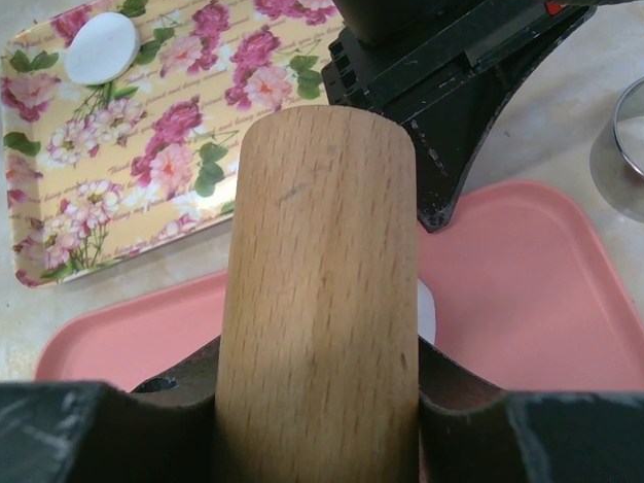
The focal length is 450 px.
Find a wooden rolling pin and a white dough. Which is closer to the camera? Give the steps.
Wooden rolling pin: at (315, 398), depth ≈ 6.8 cm
White dough: at (103, 49), depth ≈ 32.2 cm
Depths: 6.8 < 32.2
Closer to the camera: wooden rolling pin
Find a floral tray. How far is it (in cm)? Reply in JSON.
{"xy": [121, 147], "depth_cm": 29.6}
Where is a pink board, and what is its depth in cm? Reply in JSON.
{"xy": [539, 322], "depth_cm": 21.9}
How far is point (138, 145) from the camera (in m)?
0.294
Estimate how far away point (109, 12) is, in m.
0.331
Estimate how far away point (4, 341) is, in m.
0.268
